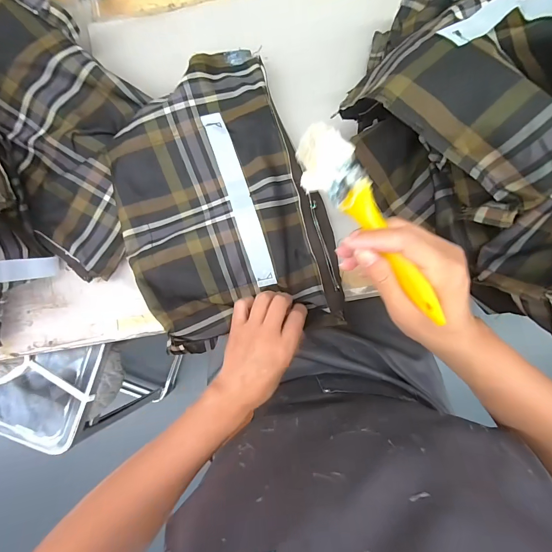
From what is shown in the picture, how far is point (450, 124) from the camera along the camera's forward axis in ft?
0.758

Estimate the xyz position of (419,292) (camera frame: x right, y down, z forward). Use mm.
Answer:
(103, 12, 226)

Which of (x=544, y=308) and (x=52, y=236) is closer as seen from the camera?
(x=544, y=308)

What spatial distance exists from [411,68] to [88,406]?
0.784 m

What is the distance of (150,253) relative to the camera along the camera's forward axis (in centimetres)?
34.3

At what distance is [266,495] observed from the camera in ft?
0.742

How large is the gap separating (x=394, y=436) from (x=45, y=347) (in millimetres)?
420

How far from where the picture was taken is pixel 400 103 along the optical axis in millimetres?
240

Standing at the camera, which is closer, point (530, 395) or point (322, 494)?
point (322, 494)

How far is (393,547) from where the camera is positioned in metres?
0.176

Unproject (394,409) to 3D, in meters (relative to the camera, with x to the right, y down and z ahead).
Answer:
(0.111, 0.125, 0.295)

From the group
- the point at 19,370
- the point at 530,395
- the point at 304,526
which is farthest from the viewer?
the point at 19,370

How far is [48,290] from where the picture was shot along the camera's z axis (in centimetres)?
40.8

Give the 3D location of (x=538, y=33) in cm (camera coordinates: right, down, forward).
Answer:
(22.9, -21.2, 27.4)

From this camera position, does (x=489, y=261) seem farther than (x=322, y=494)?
Yes

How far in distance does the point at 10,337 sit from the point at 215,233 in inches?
12.21

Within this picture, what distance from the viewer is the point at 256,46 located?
0.397 metres

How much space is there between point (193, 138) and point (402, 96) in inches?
8.87

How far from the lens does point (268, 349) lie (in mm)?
323

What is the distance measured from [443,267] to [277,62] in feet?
1.118

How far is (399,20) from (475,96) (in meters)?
0.196

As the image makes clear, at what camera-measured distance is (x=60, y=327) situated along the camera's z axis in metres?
0.407

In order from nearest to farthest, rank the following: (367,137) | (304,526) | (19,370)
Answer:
(304,526), (367,137), (19,370)
